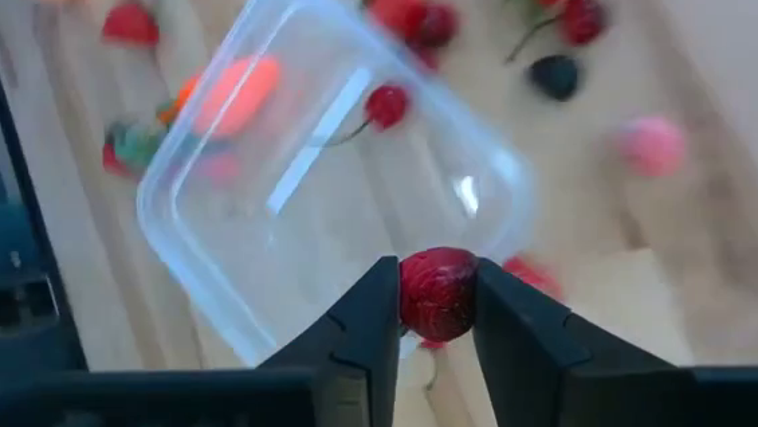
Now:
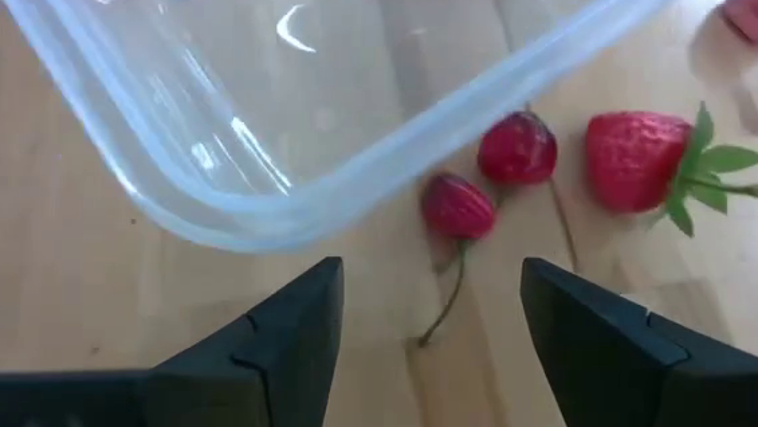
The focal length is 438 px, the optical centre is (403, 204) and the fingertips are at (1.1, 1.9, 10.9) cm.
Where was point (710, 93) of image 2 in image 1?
[584, 214]
